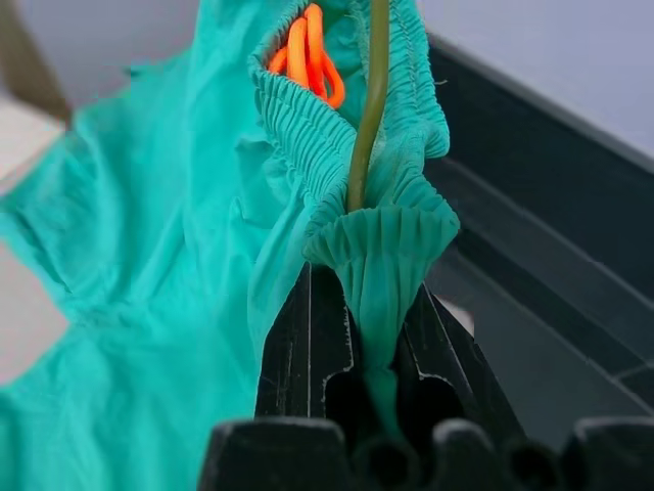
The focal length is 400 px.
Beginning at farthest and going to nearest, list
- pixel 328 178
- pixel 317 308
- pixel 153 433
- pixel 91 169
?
pixel 91 169
pixel 153 433
pixel 328 178
pixel 317 308

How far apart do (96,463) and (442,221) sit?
271 millimetres

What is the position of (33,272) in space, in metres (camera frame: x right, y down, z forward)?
(-0.225, 0.022, 0.311)

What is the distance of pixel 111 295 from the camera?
282 mm

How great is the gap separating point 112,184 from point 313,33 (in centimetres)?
25.5

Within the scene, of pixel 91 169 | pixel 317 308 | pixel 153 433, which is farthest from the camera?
pixel 91 169

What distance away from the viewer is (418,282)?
0.066 meters

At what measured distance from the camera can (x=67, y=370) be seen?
27.1 centimetres

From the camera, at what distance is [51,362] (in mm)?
277

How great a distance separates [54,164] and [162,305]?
0.198 meters

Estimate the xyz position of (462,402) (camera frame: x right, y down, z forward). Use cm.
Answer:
(2.0, 2.3, 5.9)

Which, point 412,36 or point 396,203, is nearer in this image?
point 396,203

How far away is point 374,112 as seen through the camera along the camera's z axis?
87 millimetres

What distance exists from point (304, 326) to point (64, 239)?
0.318m

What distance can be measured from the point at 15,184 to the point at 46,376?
180mm

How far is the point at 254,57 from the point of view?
132 millimetres

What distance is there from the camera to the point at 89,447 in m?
0.244

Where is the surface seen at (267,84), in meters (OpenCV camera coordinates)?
(-0.017, -0.049, 0.123)

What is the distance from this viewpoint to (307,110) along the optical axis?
0.117m

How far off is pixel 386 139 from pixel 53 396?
0.939ft

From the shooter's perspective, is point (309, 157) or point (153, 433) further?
point (153, 433)

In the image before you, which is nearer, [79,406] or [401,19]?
[401,19]

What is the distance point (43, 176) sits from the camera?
35.6 cm
